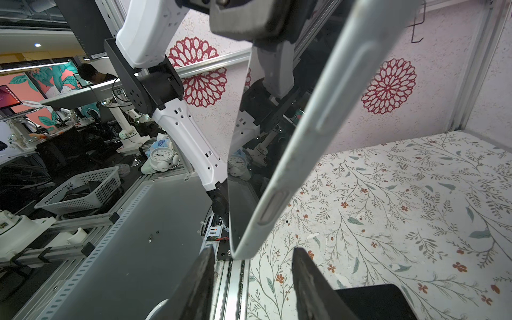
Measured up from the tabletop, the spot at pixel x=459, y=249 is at 0.000 meters.
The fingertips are 0.298 meters off the tabletop.
